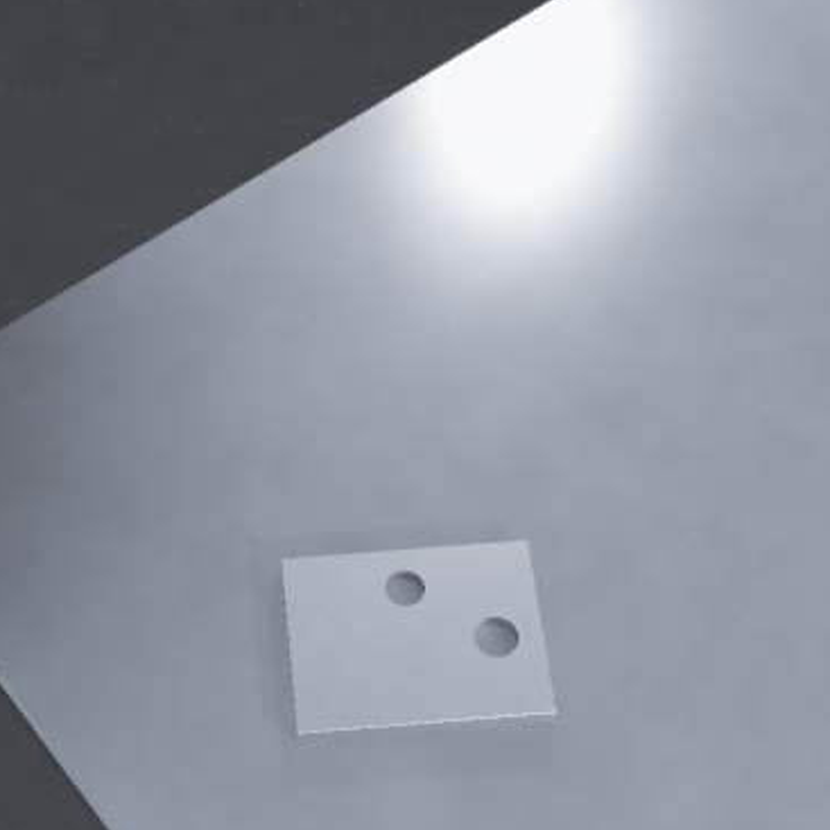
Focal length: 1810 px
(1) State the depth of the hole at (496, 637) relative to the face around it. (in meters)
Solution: about 0.009 metres
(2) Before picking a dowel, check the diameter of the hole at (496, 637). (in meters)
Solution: about 0.020 metres
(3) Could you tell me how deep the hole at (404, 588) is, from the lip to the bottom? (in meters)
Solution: about 0.009 metres
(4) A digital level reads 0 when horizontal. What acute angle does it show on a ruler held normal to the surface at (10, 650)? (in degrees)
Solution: about 90°
